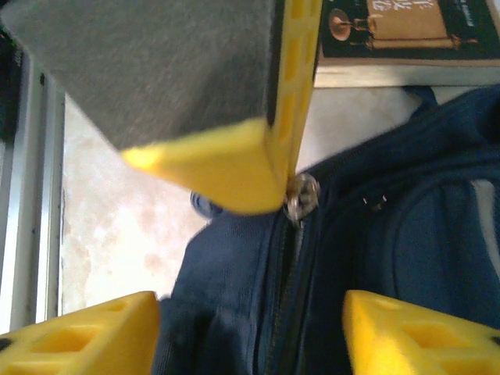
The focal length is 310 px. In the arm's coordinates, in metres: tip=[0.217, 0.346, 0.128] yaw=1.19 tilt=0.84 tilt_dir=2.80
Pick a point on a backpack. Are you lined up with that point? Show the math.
Backpack: pixel (394, 218)
Going straight down, the gripper lands at: (252, 306)
Offset right in the image ≈ 0.058 m
Offset up in the image ≈ 0.034 m
Image right, in the arm's axes = (cos(yaw), sin(yaw)) = (cos(1.19), sin(1.19)) = (0.372, 0.928)
Image up, in the arm's axes = (-sin(yaw), cos(yaw)) = (-0.928, 0.372)
Move = offset right * image right + offset up * image up = 0.058 * (0.372, 0.928) + 0.034 * (-0.928, 0.372) = (-0.010, 0.066) m
New position = tip + move = (0.217, 0.346) + (-0.010, 0.066) = (0.207, 0.412) m
Distance to move = sqrt((-0.010)^2 + 0.066^2) = 0.067 m
Lined up (within 0.02 m)? 0.067 >= 0.02, so no
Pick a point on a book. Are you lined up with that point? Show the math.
Book: pixel (377, 42)
Going straight down, the gripper lands at: (252, 306)
Offset right in the image ≈ 0.099 m
Offset up in the image ≈ 0.198 m
Image right, in the arm's axes = (cos(yaw), sin(yaw)) = (cos(1.19), sin(1.19)) = (0.372, 0.928)
Image up, in the arm's axes = (-sin(yaw), cos(yaw)) = (-0.928, 0.372)
Move = offset right * image right + offset up * image up = 0.099 * (0.372, 0.928) + 0.198 * (-0.928, 0.372) = (-0.147, 0.166) m
New position = tip + move = (0.217, 0.346) + (-0.147, 0.166) = (0.070, 0.512) m
Distance to move = sqrt((-0.147)^2 + 0.166^2) = 0.222 m
Lined up (within 0.02 m)? 0.222 >= 0.02, so no
